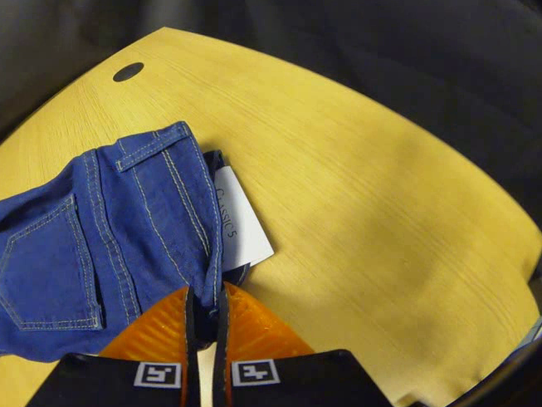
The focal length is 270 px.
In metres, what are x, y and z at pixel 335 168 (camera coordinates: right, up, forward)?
(0.051, 0.029, 0.203)

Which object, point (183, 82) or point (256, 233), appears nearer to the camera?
point (256, 233)

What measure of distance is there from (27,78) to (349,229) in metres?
0.605

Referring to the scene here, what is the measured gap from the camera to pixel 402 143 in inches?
8.21

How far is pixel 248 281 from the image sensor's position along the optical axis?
6.54 inches

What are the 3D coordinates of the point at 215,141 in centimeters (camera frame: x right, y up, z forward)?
(-4.8, 6.2, 22.9)

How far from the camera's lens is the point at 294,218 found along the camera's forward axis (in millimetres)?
186

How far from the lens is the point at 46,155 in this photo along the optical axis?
259mm

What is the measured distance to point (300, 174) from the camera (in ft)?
0.668

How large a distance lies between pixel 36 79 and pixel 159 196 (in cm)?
48.5

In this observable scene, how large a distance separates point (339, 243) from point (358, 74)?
63.0 centimetres

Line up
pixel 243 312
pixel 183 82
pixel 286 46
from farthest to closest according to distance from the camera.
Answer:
pixel 286 46
pixel 183 82
pixel 243 312

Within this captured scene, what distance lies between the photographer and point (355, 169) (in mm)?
201

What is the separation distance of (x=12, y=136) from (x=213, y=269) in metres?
0.507

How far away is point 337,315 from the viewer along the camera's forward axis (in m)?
0.150

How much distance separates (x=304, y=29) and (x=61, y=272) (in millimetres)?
784

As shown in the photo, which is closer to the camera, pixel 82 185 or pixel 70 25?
pixel 82 185

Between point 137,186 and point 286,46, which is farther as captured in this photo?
point 286,46

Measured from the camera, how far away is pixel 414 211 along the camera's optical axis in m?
0.179

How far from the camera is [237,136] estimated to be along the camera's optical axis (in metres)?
0.229

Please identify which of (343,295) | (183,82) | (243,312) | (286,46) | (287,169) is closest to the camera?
(243,312)

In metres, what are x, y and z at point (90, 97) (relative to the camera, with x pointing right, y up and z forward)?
(-0.267, 0.183, 0.310)

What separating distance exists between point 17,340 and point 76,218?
148 mm
